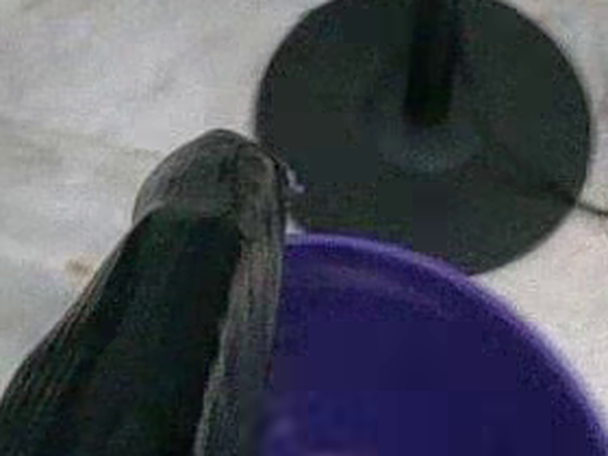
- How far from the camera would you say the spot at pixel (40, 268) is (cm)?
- The camera is 72.2 centimeters from the spot at pixel (40, 268).
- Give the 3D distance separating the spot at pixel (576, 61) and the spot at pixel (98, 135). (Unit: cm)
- roughly 42.8 centimeters
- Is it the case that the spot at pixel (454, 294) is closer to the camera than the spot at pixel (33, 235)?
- yes
